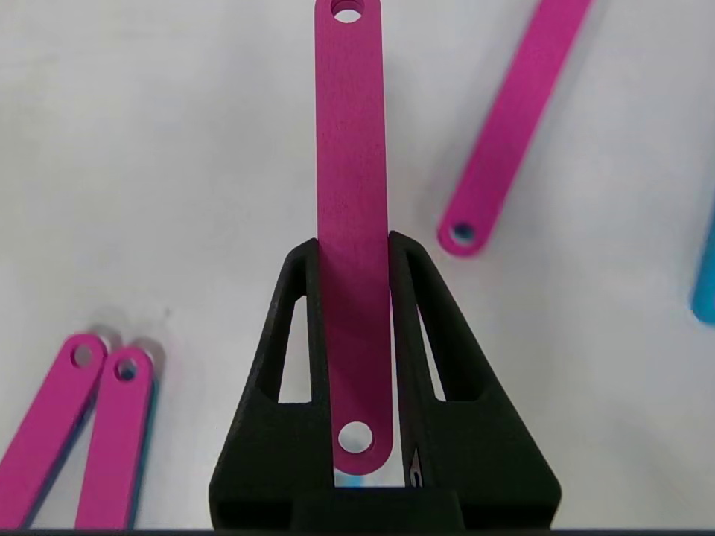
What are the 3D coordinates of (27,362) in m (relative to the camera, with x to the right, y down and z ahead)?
(-0.141, 0.041, 0.194)

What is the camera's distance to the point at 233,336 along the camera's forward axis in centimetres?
19.4

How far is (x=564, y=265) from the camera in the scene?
19.5 cm

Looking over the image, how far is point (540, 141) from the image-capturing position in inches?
8.03

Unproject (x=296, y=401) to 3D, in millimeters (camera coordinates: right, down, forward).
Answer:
(-24, 53, 189)

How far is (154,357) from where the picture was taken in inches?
7.60

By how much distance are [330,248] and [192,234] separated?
9.5cm

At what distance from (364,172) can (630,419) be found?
137mm

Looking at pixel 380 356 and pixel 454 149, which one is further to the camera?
pixel 454 149

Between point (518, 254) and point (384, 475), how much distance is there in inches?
3.90

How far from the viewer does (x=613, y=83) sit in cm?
20.7

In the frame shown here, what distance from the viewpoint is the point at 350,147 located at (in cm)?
13.4

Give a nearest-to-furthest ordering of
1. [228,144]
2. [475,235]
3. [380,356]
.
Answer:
[380,356], [475,235], [228,144]

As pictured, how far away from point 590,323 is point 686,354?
0.04m

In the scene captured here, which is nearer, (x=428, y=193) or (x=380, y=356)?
(x=380, y=356)

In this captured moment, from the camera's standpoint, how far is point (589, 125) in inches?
8.05

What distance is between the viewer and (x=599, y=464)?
0.18 meters

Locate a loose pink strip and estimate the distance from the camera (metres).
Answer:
(509, 126), 0.191 metres
